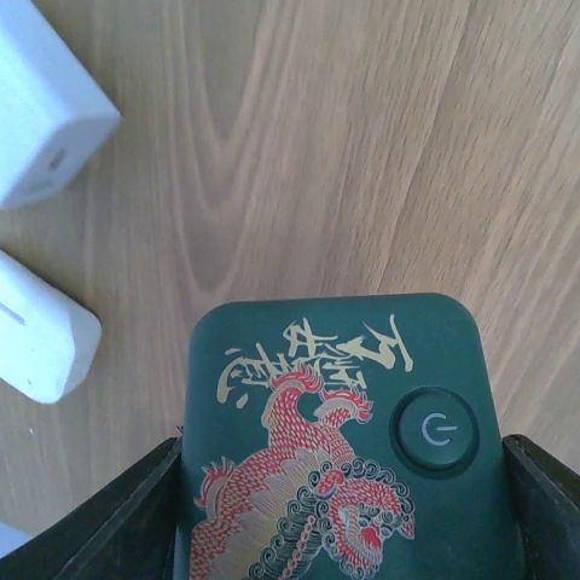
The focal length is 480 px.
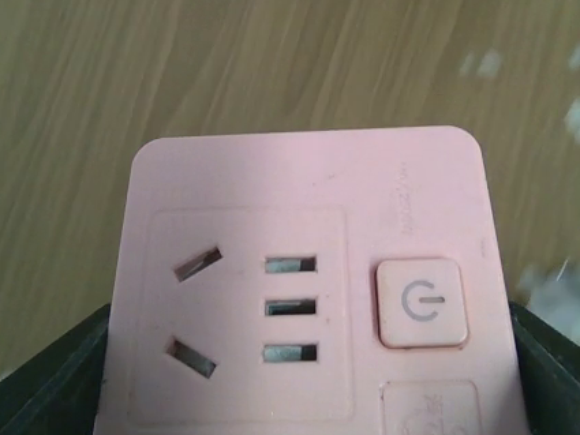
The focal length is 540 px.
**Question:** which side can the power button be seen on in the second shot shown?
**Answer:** right

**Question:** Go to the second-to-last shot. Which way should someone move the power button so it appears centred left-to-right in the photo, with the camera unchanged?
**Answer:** left

